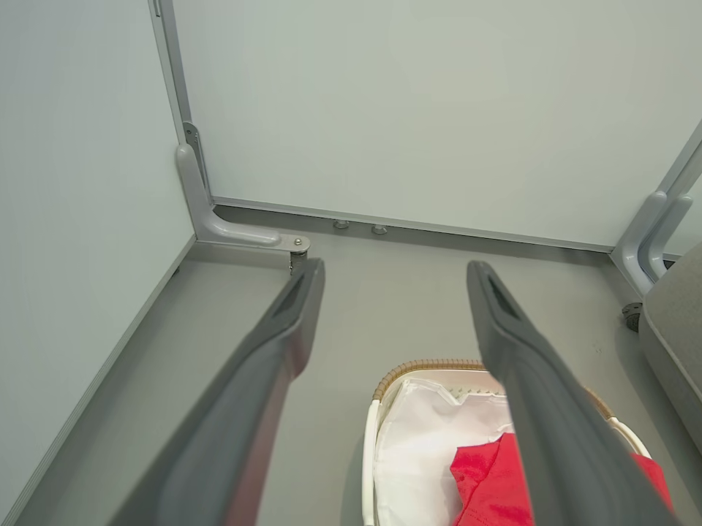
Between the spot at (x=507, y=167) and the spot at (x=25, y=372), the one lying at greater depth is the spot at (x=507, y=167).
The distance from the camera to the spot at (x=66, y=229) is 15.2 inches.
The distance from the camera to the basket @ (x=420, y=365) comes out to 17.0 inches.
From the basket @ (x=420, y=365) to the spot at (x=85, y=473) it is 17.4 inches.
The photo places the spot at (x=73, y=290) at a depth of 16.1 inches.
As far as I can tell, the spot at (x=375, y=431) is 13.9 inches from the camera.
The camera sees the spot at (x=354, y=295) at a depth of 28.0 inches.
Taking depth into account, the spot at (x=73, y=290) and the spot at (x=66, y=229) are 2.8 inches apart.
